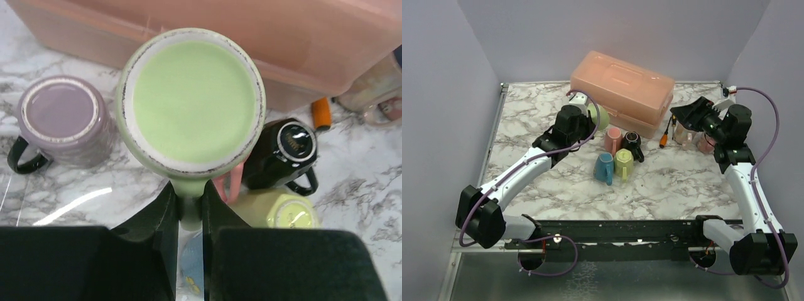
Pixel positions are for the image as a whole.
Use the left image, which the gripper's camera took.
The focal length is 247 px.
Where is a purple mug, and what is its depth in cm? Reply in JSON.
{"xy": [60, 119], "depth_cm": 24.4}
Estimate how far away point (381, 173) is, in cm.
44.5
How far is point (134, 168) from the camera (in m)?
0.34
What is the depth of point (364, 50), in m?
0.25
